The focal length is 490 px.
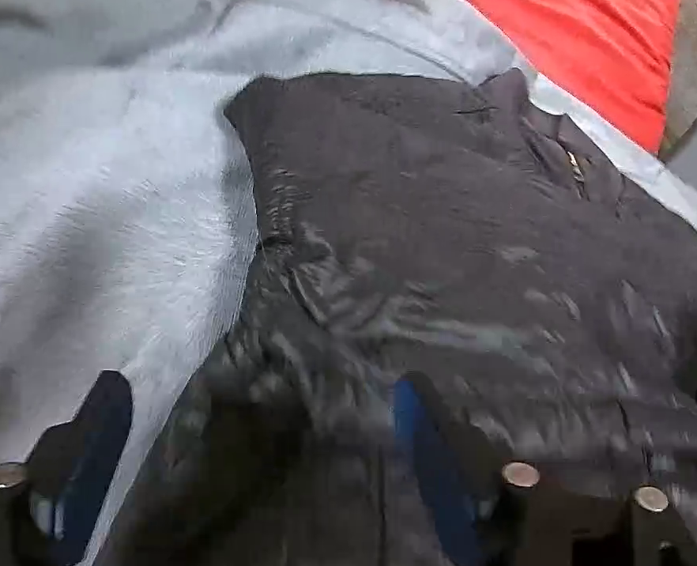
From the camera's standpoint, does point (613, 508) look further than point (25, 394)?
No

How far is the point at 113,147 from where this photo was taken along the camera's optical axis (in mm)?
209

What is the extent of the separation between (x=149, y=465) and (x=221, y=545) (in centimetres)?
3.4

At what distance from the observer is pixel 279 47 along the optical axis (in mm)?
290

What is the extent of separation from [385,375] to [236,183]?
0.403ft

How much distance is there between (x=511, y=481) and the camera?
0.257ft

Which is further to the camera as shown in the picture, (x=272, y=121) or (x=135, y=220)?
(x=272, y=121)

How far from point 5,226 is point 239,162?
0.118m

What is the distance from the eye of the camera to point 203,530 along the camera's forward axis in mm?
119

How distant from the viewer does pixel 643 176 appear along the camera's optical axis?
48.0 cm

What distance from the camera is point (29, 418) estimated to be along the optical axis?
0.417ft

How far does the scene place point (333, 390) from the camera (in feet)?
0.487

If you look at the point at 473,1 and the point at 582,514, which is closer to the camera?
the point at 582,514

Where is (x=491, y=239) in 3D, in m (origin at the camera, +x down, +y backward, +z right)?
(-0.019, -0.219, 0.066)

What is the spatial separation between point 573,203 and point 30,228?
0.974 feet

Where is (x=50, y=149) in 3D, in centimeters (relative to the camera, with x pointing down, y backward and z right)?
(-6.3, -19.5, -14.0)

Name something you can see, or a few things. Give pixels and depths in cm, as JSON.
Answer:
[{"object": "jacket", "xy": [459, 264], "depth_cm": 19.6}]

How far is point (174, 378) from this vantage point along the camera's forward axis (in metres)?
0.158
